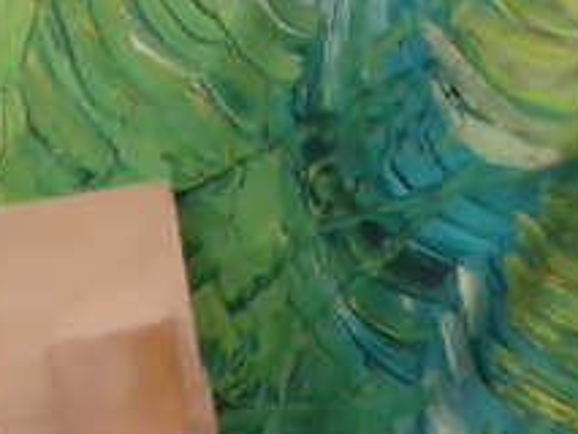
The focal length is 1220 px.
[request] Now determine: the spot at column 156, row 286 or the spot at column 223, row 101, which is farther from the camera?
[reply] the spot at column 223, row 101
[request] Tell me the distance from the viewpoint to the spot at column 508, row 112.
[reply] 40.1 cm
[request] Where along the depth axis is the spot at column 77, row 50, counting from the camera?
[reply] 38.8 cm
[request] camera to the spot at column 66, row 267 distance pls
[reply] 33.1 cm
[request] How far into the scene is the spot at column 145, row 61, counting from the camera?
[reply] 39.0 cm
